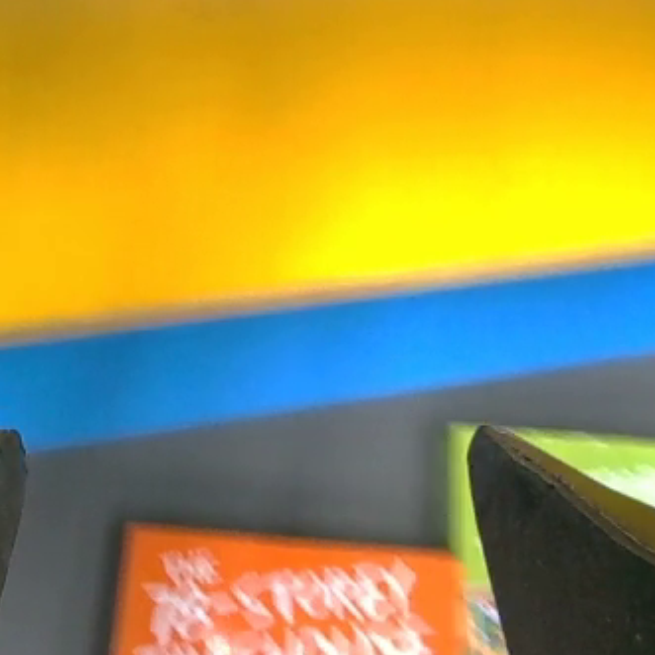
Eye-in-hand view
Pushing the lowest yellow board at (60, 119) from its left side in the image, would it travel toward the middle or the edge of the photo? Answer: the middle
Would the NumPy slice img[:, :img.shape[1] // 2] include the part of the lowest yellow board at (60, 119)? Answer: yes
